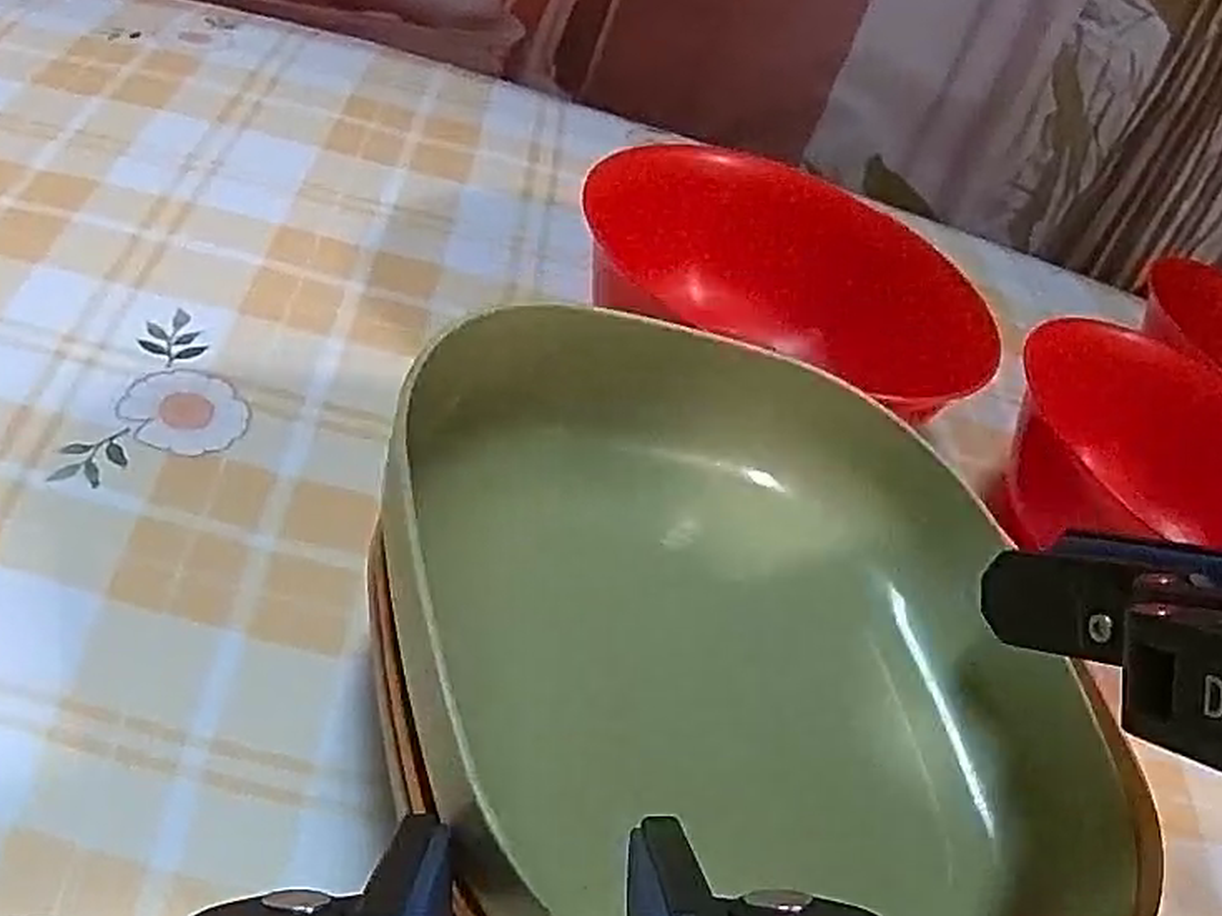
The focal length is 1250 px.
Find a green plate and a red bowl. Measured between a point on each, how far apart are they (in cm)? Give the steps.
Green plate: at (685, 579), depth ≈ 23.3 cm
Red bowl: at (722, 241), depth ≈ 35.6 cm
Difference in the image plane ≈ 10.0 cm
Depth difference = 35.6 - 23.3 = 12.3 cm
Straight-line distance = √(difference in the image plane² + depth difference²) = √(10.0² + 12.3²) = 15.9 cm
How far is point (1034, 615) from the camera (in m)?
0.216
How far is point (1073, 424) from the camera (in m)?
0.354
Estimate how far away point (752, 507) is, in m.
0.247
